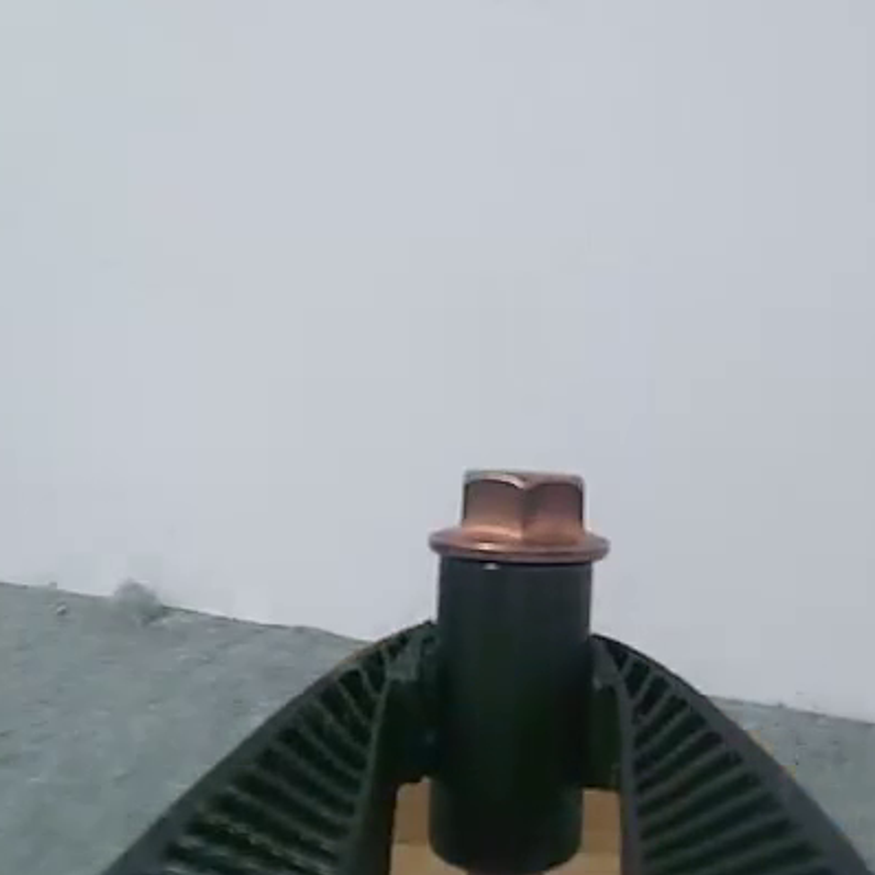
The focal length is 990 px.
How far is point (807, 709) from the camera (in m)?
0.446
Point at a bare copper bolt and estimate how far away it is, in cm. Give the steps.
Position in the image: (522, 515)
Endpoints: (518, 562), (521, 474)
Apparent span = √((521 - 518)² + (562 - 474)²) = 88 px
Physical span ≈ 1.0 cm
Depth = focal length · physical span / apparent span = 990 · 1.0 / 88 = 11.2 cm
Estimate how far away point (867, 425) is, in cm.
40.6
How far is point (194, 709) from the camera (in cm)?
42.8
